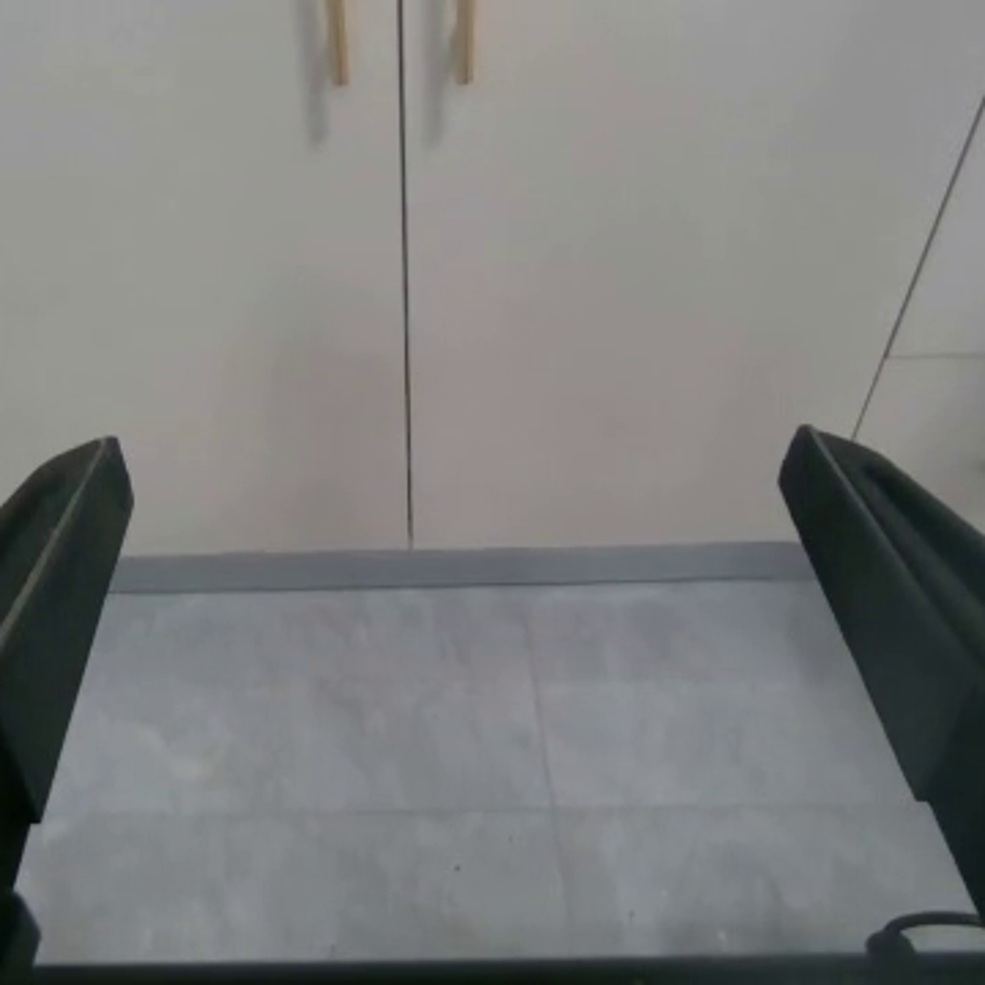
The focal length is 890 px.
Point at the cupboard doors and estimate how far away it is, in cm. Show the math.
Pixel: (619, 247)
Edge pixels: (411, 273), (912, 273)
Apparent span = 912 − 411 = 501 px
Actual span ≈ 40.3 cm
Distance = focal length × actual span ÷ apparent span = 890 × 40.3 ÷ 501 = 71.6 cm
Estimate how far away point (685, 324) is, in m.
0.736
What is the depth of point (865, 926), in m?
0.742
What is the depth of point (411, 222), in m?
0.670
